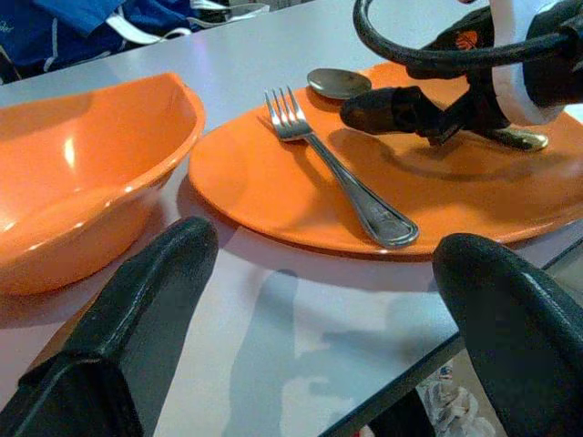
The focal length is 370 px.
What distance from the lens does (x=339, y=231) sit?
0.566ft

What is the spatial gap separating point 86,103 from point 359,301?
0.221m

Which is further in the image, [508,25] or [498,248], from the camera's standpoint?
[508,25]

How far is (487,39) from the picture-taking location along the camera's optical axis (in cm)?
16.6

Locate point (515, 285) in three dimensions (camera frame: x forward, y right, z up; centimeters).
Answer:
(7.1, 4.3, -1.3)

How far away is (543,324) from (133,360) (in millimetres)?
71

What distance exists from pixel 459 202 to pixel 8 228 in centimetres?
26.1

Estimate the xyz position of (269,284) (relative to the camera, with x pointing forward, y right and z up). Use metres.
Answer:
(0.164, -0.011, -0.030)

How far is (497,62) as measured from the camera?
0.417 ft

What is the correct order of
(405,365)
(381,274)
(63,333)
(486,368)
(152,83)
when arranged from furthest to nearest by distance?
(152,83)
(381,274)
(405,365)
(486,368)
(63,333)

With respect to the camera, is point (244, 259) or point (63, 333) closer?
point (63, 333)

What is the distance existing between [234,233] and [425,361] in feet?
0.358

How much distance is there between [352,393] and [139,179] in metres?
0.109

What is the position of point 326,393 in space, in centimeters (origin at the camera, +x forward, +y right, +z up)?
(12.5, 1.1, -6.0)

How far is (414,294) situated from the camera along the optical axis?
14.8 centimetres

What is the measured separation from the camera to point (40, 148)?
0.787ft

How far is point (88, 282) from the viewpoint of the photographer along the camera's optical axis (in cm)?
17.8

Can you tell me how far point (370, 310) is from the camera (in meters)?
0.146

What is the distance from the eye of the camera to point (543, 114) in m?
0.170

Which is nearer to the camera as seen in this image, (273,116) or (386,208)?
(386,208)

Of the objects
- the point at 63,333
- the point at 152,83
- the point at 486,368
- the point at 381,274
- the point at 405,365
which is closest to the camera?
the point at 63,333

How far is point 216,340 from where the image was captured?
145 mm

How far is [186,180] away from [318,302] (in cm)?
13.2
